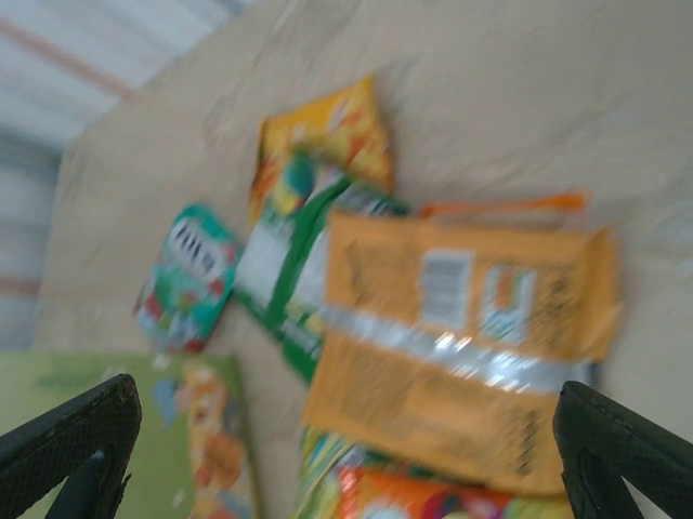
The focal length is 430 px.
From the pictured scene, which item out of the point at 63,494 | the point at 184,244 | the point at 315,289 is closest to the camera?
the point at 63,494

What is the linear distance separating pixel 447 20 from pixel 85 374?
38.1 centimetres

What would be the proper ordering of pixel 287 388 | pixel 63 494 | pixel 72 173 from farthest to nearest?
pixel 72 173
pixel 287 388
pixel 63 494

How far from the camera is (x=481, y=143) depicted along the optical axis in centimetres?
29.9

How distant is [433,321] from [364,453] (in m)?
0.10

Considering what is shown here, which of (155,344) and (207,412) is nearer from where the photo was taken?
(207,412)

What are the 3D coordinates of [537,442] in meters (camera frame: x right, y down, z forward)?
(0.098, 0.095, 0.215)

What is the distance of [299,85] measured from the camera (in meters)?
0.43

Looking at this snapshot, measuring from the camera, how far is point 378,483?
0.829 feet

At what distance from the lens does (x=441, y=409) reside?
0.24 m

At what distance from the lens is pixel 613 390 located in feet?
0.74

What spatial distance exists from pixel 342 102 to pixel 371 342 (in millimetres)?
202

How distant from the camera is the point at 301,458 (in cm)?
31.2

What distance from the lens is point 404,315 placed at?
262 millimetres

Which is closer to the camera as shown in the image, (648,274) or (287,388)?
(648,274)

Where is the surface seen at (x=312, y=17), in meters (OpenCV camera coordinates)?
(-0.033, -0.249, 0.442)

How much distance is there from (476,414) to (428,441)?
35mm

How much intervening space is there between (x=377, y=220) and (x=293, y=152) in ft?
0.41

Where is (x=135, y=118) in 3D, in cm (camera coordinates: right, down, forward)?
(-32.0, -21.3, 65.1)

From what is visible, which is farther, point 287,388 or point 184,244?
point 184,244

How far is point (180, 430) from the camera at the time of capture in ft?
1.04

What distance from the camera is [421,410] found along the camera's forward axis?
9.75 inches

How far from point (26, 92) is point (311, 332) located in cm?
66.6
